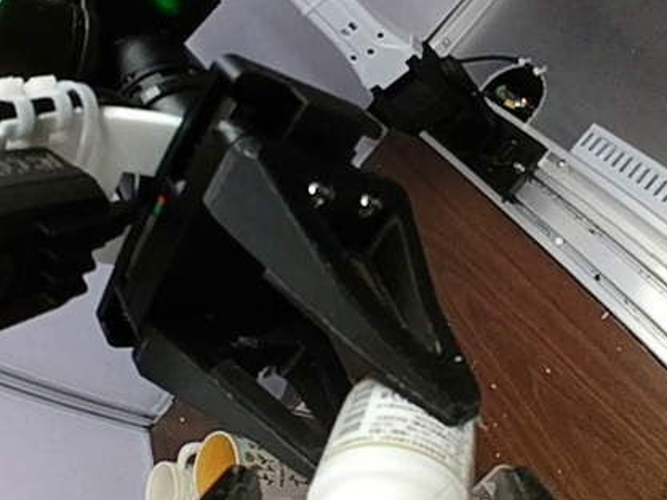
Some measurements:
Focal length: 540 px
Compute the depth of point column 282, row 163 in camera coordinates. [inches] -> 4.9 in
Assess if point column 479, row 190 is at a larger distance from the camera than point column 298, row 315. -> yes
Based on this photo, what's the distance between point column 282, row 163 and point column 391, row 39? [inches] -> 15.2 in
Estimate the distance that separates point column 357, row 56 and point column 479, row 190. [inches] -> 7.9 in
